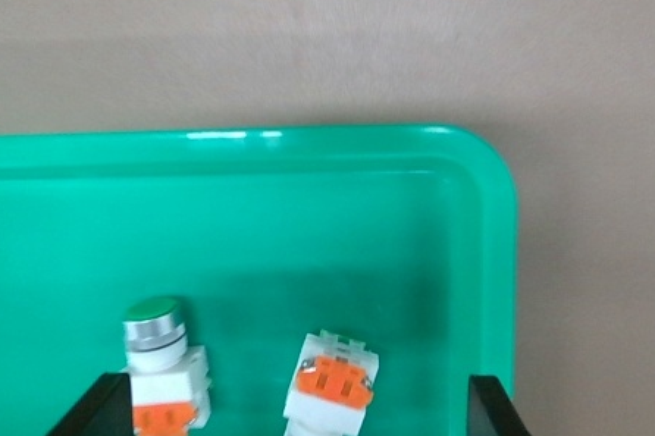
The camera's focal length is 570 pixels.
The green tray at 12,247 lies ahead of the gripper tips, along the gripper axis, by 12.0 cm.
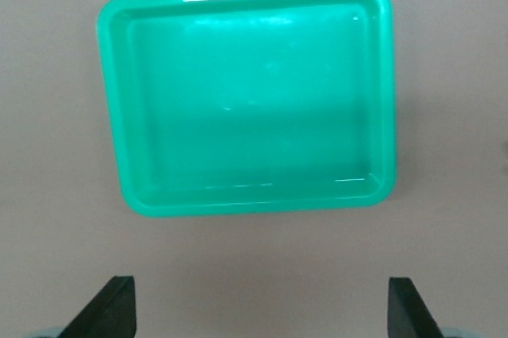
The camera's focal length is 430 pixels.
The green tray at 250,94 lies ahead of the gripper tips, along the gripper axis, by 36.4 cm.
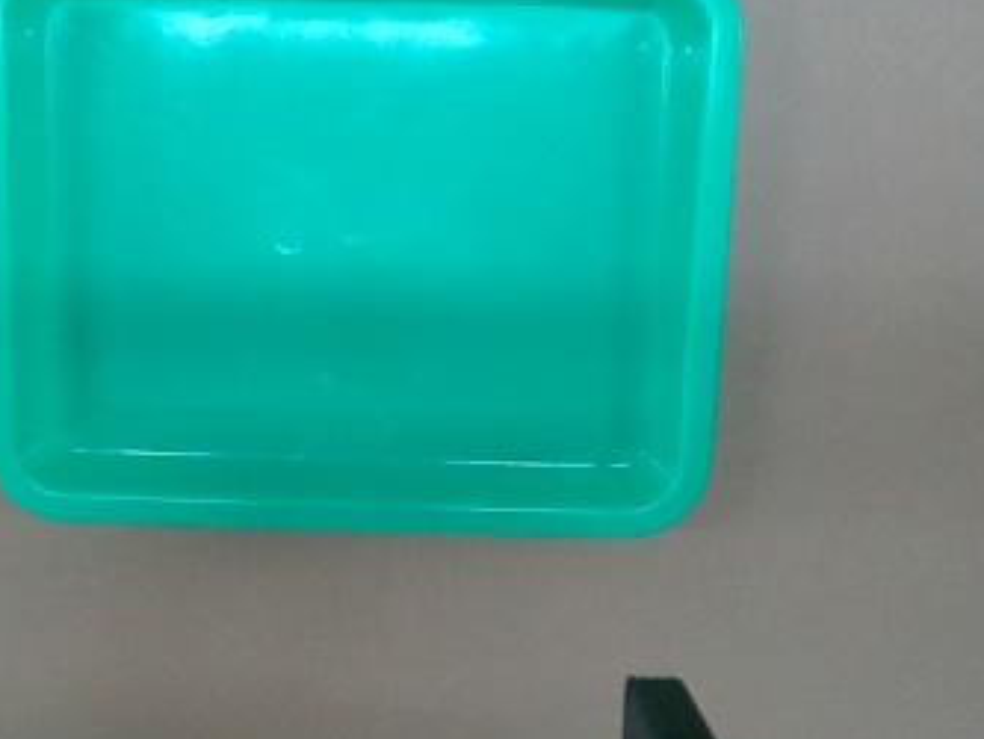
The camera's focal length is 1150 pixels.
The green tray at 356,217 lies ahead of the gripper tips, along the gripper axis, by 37.3 cm.
